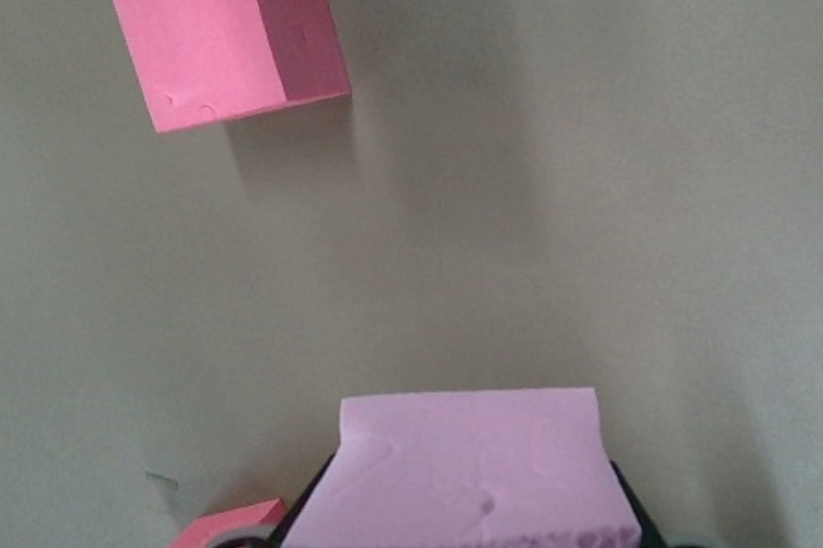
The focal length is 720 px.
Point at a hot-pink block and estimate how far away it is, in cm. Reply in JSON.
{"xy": [227, 36], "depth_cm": 26.4}
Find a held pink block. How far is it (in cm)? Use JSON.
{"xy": [468, 517], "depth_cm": 12.7}
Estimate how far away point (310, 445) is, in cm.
37.5
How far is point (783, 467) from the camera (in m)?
0.33
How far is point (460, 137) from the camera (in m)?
0.32
